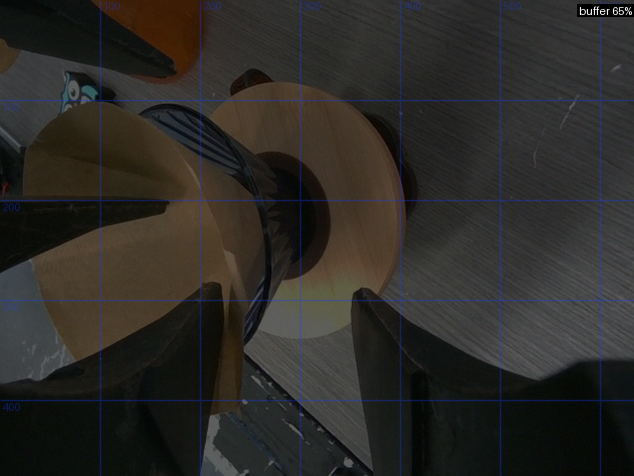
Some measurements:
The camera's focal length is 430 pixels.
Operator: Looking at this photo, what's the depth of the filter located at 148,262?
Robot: around 175 mm
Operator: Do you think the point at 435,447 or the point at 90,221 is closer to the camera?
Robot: the point at 435,447
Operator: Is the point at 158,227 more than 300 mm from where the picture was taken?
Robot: no
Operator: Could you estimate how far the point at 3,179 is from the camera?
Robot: around 483 mm
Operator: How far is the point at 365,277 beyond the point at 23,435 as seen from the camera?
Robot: around 139 mm
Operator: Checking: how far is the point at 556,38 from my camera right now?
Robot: around 214 mm
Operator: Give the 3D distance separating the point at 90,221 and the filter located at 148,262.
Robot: around 39 mm
